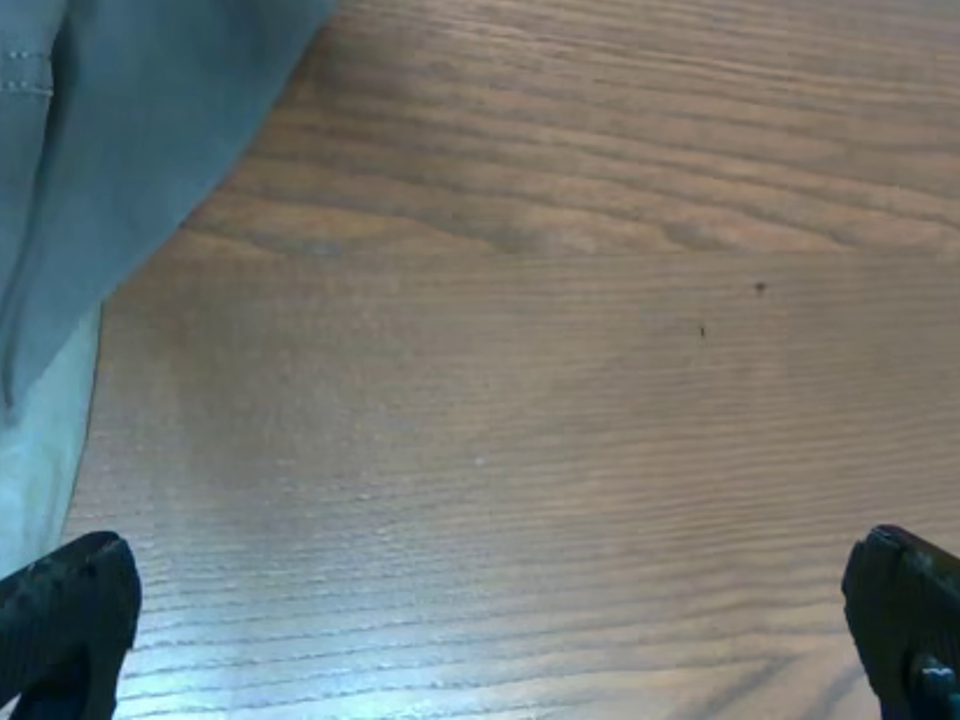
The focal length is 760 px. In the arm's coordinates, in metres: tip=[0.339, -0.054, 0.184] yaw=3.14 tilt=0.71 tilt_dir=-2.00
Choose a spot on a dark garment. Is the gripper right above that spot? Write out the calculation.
Dark garment: pixel (26, 40)
Spot straight below the gripper: (311, 481)
Gap right in the image ≈ -0.087 m
Gap up in the image ≈ 0.117 m
Image right, in the arm's axes = (cos(yaw), sin(yaw)) = (cos(3.14), sin(3.14)) = (-1.000, 0.002)
Image up, in the arm's axes = (-sin(yaw), cos(yaw)) = (-0.002, -1.000)
Move = gap right × image right + gap up × image up = -0.087 × (-1.000, 0.002) + 0.117 × (-0.002, -1.000) = (0.087, -0.117) m
Goal = tip + move = (0.339, -0.054) + (0.087, -0.117) = (0.426, -0.171) m
Distance to move = √(0.087² + (-0.117)²) = 0.146 m
Lined up (within 0.02 m)? 0.146 ≥ 0.02, so no
